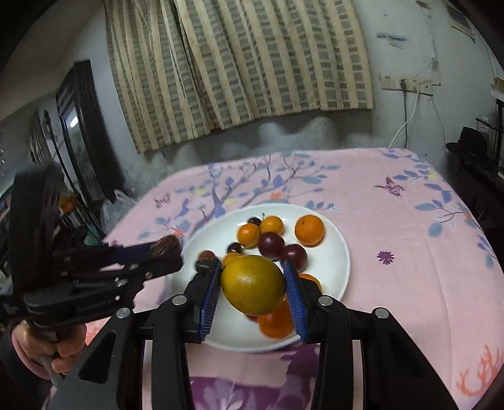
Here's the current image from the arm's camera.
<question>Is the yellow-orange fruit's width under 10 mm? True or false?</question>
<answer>False.</answer>
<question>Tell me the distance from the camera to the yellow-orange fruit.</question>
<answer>It's 102 mm away.</answer>
